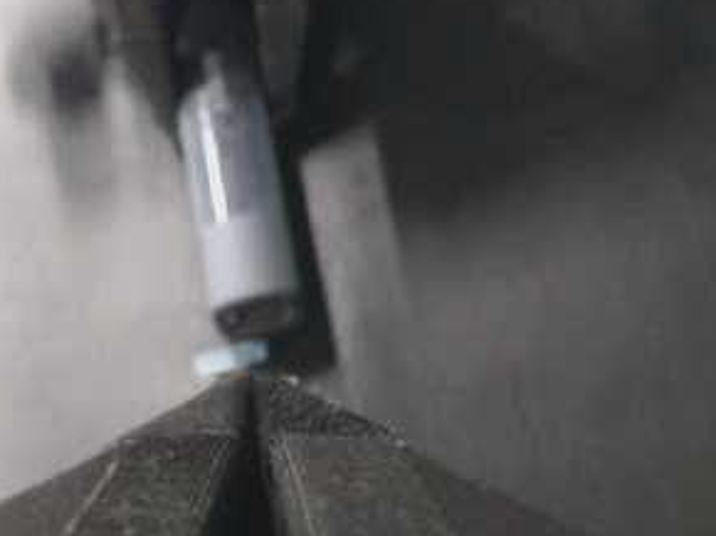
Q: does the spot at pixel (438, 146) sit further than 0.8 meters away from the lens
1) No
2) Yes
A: 1)
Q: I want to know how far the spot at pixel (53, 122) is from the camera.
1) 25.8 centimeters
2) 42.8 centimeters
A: 2)
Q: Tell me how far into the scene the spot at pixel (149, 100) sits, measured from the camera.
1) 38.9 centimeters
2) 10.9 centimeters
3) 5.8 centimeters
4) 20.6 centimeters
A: 1)
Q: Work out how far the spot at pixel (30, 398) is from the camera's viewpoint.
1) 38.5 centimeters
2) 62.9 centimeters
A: 1)
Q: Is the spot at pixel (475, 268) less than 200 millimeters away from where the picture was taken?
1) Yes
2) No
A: 2)
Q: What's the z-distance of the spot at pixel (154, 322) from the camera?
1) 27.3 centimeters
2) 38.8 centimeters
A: 2)
